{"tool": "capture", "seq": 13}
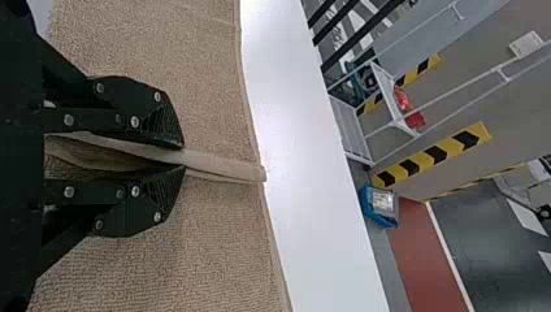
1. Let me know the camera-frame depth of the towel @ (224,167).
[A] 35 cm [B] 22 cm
[B] 22 cm
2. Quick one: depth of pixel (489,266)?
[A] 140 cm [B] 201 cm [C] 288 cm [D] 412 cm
[C] 288 cm
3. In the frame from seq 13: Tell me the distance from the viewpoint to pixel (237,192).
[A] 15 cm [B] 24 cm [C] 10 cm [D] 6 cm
[B] 24 cm
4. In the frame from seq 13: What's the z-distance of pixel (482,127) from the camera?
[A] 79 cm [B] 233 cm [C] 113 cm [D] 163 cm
[D] 163 cm
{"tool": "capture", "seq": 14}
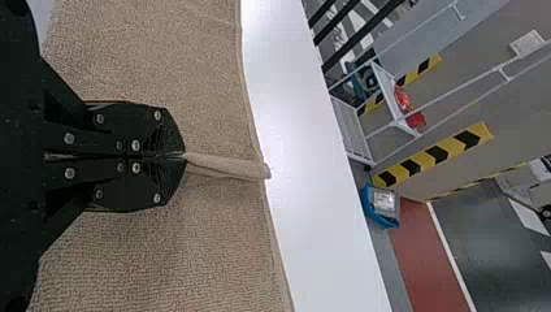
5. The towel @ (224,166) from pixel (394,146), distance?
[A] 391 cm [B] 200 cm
[B] 200 cm
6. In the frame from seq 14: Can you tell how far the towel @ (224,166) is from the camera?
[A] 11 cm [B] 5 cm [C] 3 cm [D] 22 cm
[D] 22 cm
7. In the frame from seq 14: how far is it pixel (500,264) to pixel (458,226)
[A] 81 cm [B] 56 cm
[A] 81 cm
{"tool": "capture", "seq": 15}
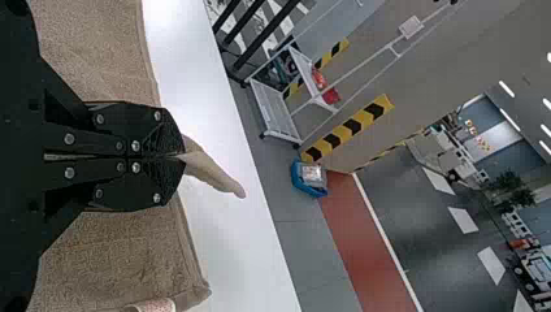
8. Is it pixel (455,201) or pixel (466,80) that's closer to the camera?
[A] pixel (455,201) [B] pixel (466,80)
[B] pixel (466,80)
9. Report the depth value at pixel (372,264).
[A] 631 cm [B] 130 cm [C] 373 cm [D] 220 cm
[D] 220 cm
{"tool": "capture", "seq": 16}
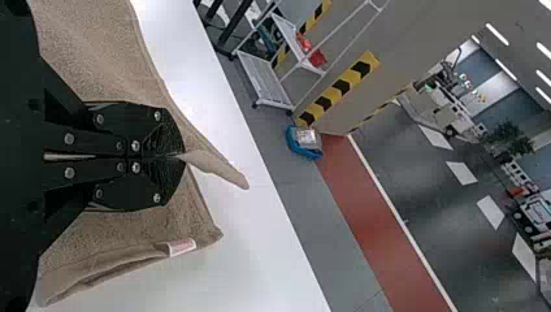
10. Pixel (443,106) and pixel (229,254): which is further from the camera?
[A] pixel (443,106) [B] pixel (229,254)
[A] pixel (443,106)
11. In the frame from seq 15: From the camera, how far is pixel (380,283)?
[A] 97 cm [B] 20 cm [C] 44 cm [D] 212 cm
[D] 212 cm
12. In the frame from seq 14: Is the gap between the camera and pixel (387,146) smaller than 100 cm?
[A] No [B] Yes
[A] No
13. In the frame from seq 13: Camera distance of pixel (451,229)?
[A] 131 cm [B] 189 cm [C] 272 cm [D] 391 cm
[C] 272 cm
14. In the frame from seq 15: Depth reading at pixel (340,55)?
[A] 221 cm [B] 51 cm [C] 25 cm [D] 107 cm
[A] 221 cm
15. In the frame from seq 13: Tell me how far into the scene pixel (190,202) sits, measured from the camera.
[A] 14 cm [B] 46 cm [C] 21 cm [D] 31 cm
[C] 21 cm
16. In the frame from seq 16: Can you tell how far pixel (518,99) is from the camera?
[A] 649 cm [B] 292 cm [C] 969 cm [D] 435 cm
[C] 969 cm
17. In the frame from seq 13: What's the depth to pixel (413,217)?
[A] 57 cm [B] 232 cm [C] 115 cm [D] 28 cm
[B] 232 cm
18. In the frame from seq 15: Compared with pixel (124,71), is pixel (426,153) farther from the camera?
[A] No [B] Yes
[B] Yes
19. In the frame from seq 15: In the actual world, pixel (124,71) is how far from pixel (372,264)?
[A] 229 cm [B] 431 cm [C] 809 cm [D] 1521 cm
[A] 229 cm
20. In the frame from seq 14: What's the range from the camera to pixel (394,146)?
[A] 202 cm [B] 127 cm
[A] 202 cm
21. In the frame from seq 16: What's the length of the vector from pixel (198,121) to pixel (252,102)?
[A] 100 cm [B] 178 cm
[B] 178 cm
